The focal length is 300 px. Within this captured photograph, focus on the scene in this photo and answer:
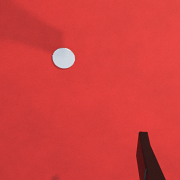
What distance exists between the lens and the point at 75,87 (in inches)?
10.32

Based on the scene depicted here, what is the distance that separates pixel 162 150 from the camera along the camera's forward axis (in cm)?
29.9

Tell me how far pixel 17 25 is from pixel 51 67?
0.043 meters

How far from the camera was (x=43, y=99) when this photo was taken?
0.269m

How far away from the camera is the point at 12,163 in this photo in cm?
31.1

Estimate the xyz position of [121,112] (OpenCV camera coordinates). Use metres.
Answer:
(0.029, 0.020, 0.275)

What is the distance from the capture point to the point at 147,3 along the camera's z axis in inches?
8.79

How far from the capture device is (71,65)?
0.251m

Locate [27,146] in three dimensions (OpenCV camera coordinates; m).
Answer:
(-0.062, 0.056, 0.299)

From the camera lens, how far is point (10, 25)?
23.4 centimetres

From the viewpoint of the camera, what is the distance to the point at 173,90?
26.2 centimetres
